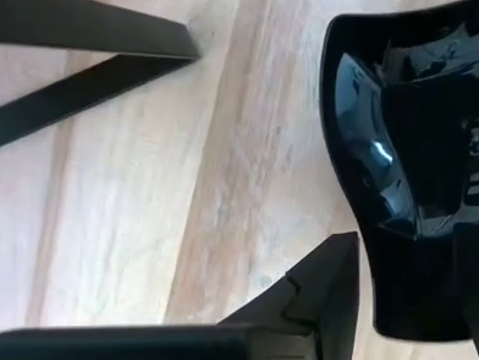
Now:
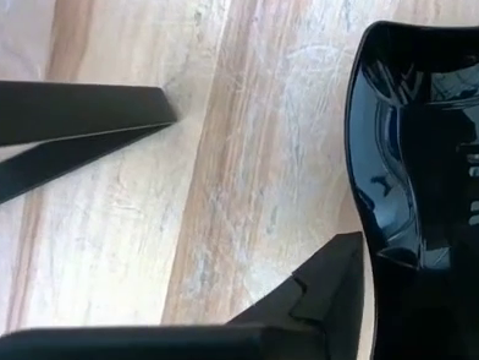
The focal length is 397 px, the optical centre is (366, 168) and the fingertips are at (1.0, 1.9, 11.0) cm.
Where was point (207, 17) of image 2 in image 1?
out of view
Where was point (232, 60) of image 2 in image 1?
[254, 0]
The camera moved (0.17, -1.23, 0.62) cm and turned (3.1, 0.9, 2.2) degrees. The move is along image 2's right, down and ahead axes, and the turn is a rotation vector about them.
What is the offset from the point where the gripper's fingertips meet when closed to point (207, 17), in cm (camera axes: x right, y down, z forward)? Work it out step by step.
In image 1: out of view, so can't triangulate
Estimated depth ≈ 12.2 cm
Right of the camera = (x - centre x) * depth / focal length = (207 - 366) * 12.2 / 397 = -4.9 cm
Down from the camera = (y - centre y) * depth / focal length = (17 - 168) * 12.2 / 397 = -4.6 cm
From the fingertips = (right, down, depth) - fingertips = (-4.9, -4.6, 12.2) - (1.0, 1.9, 11.0) = (-5.9, -6.5, 1.2) cm
Would the fingertips close on that exact spot? no
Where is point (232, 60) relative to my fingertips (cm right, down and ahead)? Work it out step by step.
In image 1: (254, 0)
Lens distortion: small
Without the rotation = (254, 0) rotated by (-3.1, -0.9, -2.2) degrees = (244, 28)
Parallax in y = 28 - 60 = -32 px
Pixels from centre = 28 - 168 = -140 px
Depth = (focal length * move down - pixels from centre * move ahead) / parallax = (397 * (-1.23) - (-140) * 0.62) / (-32) = (-488.31 - (-86.8)) / (-32) = -401.51 / (-32) = 12.5 cm
Right of the camera = (x - centre x) * depth / focal length = (232 - 366) * 12.5 / 397 = -4.2 cm
Down from the camera = (y - centre y) * depth / focal length = (60 - 168) * 12.5 / 397 = -3.4 cm
From the fingertips = (right, down, depth) - fingertips = (-4.2, -3.4, 12.5) - (1.0, 1.9, 11.0) = (-5.2, -5.3, 1.5) cm
Would the fingertips close on that exact spot? no
